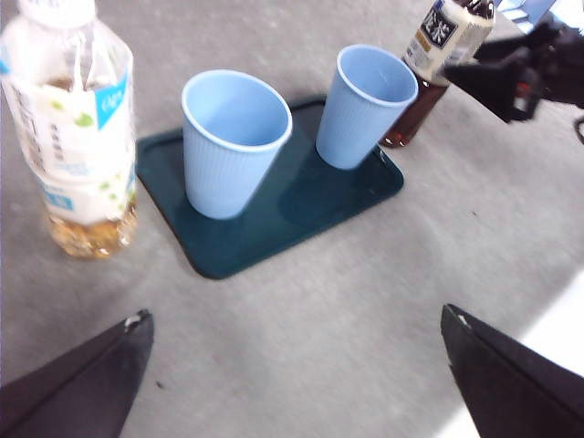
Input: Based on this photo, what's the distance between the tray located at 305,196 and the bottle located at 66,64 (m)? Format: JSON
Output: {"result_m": 0.264}
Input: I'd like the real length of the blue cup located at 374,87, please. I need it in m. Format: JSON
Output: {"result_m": 0.125}
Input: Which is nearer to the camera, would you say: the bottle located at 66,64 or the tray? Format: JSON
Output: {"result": "bottle"}
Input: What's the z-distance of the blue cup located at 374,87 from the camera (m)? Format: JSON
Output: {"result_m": 0.444}
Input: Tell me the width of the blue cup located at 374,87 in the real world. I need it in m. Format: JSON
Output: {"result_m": 0.072}
